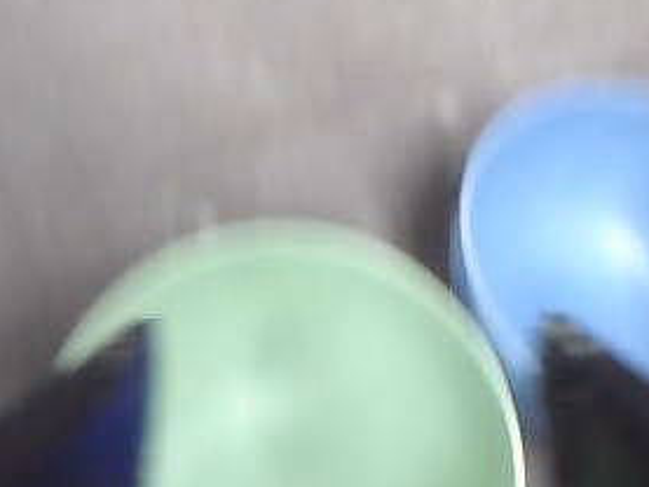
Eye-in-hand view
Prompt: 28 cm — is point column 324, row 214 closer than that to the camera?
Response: No.

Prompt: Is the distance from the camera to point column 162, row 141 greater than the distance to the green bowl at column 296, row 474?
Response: Yes.

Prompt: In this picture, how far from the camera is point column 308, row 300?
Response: About 39.3 cm from the camera.

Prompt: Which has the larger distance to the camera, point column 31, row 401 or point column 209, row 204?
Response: I think point column 209, row 204.

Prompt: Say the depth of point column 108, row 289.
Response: It's roughly 45.2 cm from the lens.

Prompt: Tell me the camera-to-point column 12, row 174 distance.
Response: Its depth is about 47.5 cm.

